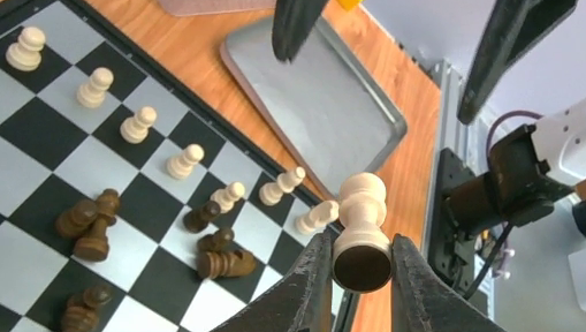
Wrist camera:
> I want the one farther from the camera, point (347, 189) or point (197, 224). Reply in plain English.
Of the two, point (347, 189) and point (197, 224), the farther is point (197, 224).
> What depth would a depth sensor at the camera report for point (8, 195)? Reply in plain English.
In this image, the depth of point (8, 195) is roughly 28.2 cm.
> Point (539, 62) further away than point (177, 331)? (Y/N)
Y
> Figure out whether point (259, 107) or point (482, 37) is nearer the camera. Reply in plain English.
Looking at point (482, 37) and point (259, 107), the camera sits closer to point (482, 37).
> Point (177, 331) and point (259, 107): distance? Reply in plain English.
The actual distance between point (177, 331) and point (259, 107) is close to 21.4 cm.
